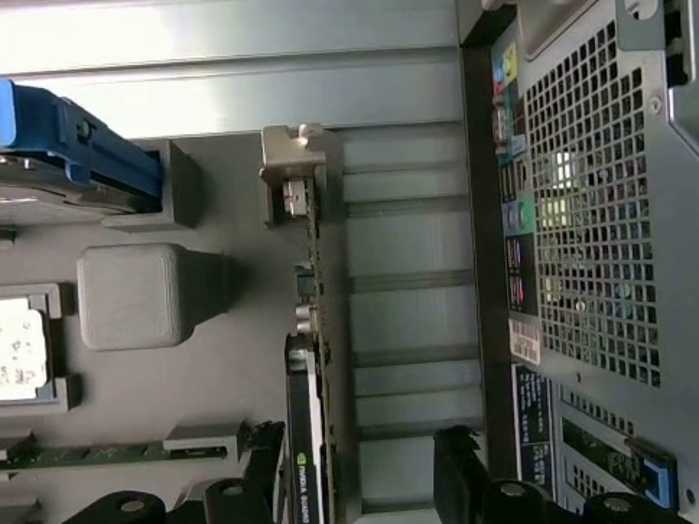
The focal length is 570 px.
depth check: pixel (637, 517) beyond pixel (338, 110)? Reply YES or NO.
NO.
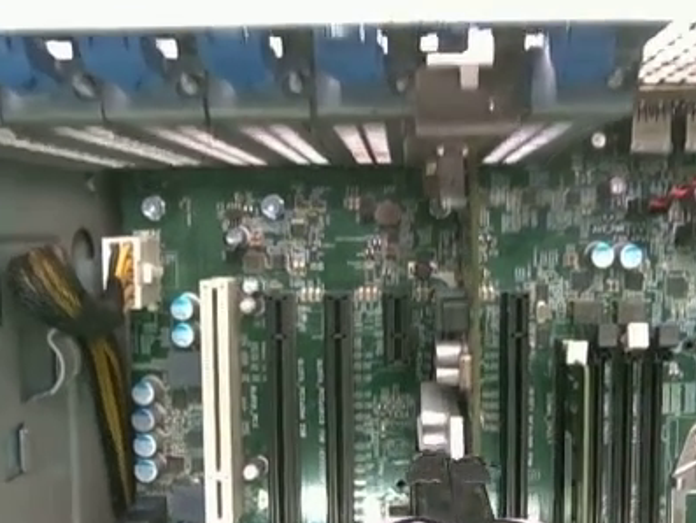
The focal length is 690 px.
depth check: pixel (319, 439) beyond pixel (88, 21)? Reply YES or NO.
YES.
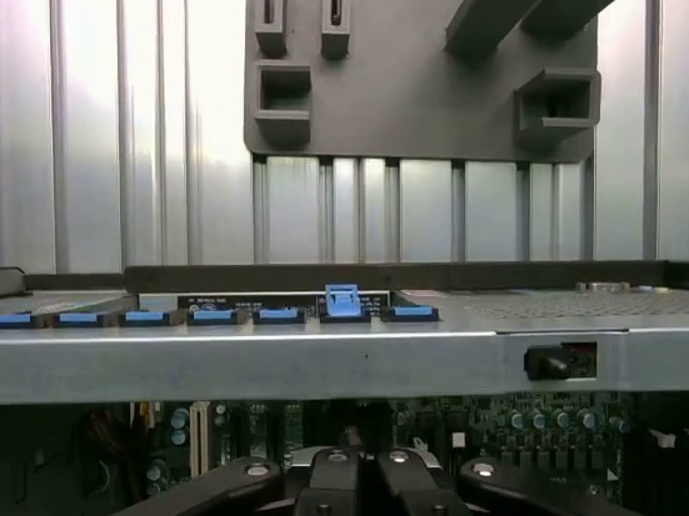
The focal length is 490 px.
depth check: pixel (155, 350) beyond pixel (49, 221)? Reply YES or NO.
NO.
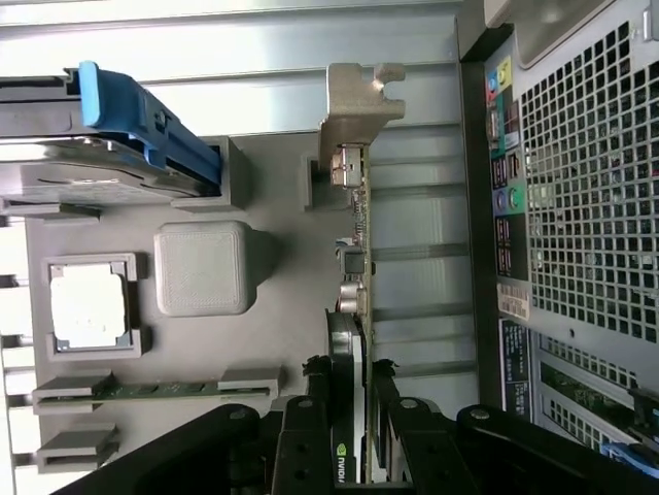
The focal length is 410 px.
depth check: pixel (638, 73) beyond pixel (585, 27)? Reply YES or NO.
NO.
